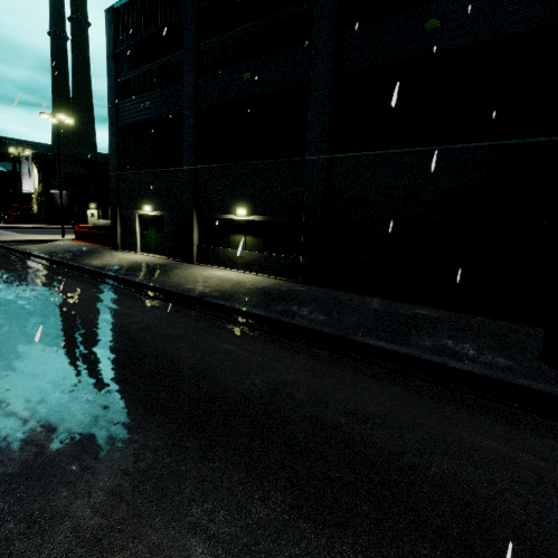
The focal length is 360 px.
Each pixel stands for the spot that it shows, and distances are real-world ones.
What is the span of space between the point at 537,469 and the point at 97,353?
24.0 ft

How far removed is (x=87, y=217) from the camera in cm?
5529

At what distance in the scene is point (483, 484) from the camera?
4048 mm

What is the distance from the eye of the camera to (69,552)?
3.03 metres

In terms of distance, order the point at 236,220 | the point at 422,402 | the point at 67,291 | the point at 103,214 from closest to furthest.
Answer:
the point at 422,402 < the point at 67,291 < the point at 236,220 < the point at 103,214

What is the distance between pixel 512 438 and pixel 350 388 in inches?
92.2

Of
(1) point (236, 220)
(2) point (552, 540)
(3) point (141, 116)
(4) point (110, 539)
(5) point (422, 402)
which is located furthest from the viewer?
(3) point (141, 116)

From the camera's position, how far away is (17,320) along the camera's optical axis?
29.5ft

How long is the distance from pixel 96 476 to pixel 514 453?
16.5 ft

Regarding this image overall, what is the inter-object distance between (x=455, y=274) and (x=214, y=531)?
10.6 metres

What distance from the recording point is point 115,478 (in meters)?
3.88

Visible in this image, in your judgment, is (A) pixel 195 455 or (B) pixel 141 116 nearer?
(A) pixel 195 455

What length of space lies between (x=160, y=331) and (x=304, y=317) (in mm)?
4318

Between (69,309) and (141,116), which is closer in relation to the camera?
(69,309)

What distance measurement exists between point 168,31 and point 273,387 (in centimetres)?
2096

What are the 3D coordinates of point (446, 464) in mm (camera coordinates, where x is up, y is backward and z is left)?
(-2232, -4355, -2016)

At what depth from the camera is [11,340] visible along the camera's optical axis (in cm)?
764

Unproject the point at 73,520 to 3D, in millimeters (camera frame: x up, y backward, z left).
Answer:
(-2231, -3336, 1903)

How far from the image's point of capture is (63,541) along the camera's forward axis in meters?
3.12

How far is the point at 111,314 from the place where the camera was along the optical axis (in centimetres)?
983

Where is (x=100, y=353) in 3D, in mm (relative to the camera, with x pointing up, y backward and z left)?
(-1493, -7150, 3573)

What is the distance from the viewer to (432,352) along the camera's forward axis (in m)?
8.54
